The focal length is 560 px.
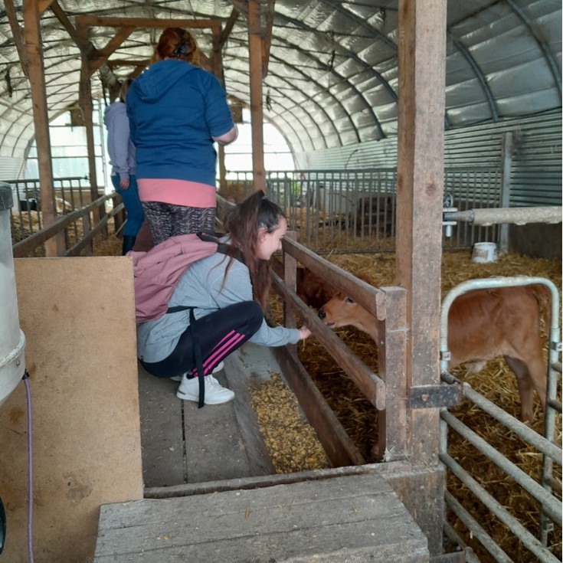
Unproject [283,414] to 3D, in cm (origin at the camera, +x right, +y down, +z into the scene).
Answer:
(1, 77, 321)

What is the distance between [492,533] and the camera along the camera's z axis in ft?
9.04

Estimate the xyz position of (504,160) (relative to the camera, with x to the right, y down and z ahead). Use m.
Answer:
(3.61, -1.96, 9.00)

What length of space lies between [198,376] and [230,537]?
3.46 ft

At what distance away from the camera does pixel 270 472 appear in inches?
99.3

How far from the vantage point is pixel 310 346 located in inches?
191

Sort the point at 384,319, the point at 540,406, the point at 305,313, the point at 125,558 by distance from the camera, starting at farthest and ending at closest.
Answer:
the point at 540,406 → the point at 305,313 → the point at 384,319 → the point at 125,558

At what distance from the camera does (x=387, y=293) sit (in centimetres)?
201

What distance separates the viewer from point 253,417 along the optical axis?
305 centimetres

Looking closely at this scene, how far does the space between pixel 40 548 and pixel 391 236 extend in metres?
8.56

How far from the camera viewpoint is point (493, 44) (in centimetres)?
853

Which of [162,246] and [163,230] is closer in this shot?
[162,246]

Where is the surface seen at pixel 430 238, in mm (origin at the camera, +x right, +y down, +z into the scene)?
(528, -153, 1978)

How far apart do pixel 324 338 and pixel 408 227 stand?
901mm

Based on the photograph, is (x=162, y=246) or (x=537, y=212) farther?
(x=162, y=246)

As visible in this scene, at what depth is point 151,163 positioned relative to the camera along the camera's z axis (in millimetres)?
3293

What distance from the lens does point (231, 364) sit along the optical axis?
3.58 meters

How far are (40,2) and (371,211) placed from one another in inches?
237

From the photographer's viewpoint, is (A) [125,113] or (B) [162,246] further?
(A) [125,113]

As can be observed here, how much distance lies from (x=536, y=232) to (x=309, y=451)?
7053 mm

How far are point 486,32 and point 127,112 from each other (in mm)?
6983

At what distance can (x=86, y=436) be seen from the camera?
72.8 inches

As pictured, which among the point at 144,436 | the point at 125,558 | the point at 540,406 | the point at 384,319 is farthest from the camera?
the point at 540,406
